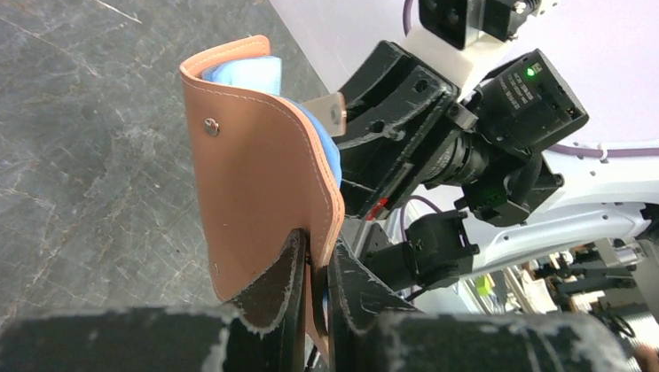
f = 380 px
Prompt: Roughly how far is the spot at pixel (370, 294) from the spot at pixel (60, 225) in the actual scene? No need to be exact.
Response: About 25cm.

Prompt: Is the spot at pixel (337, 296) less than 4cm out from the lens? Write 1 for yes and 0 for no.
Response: 0

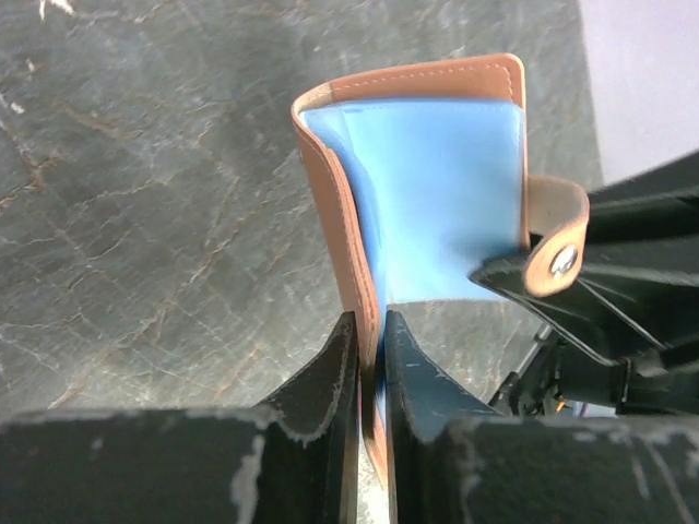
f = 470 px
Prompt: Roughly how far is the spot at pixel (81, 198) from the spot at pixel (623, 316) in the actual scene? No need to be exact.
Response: About 21cm.

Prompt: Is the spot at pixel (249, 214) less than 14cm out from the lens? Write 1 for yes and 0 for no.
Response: 0

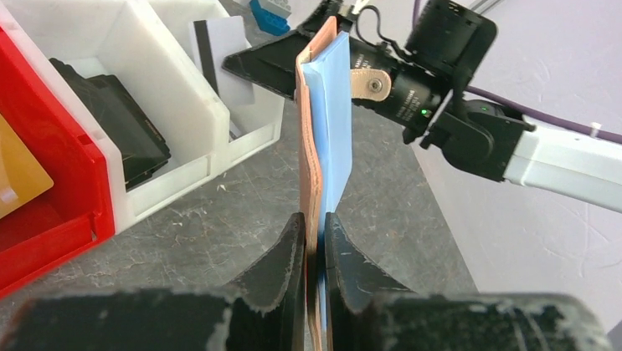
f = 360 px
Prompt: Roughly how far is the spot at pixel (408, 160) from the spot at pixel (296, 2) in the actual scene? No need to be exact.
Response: About 41cm.

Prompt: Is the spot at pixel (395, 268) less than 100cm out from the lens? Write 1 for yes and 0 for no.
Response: 1

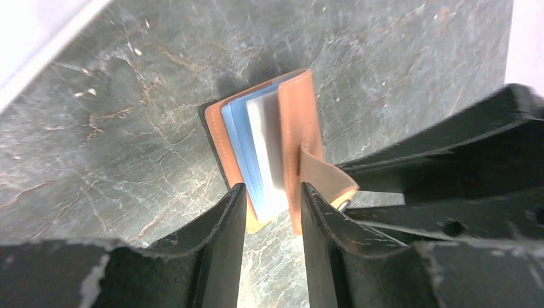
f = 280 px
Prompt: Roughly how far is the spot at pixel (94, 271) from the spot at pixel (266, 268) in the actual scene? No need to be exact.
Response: About 23cm.

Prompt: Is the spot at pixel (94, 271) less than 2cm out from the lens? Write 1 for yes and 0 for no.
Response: 0

